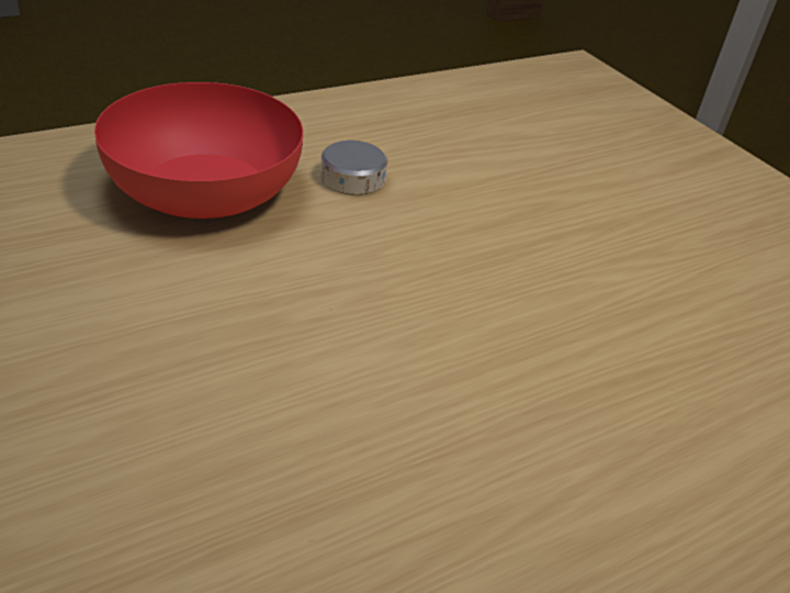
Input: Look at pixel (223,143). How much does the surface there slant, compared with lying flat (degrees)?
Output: approximately 37°
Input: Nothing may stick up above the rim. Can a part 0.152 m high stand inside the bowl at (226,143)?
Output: no
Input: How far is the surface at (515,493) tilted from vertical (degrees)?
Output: approximately 90°
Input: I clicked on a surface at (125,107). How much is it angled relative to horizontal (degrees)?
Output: approximately 87°
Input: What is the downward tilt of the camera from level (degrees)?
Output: approximately 39°
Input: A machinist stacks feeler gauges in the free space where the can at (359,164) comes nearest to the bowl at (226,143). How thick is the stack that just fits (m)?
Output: approximately 0.034 m
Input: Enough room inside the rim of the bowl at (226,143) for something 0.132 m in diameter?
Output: yes
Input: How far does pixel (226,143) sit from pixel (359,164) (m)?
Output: approximately 0.186 m
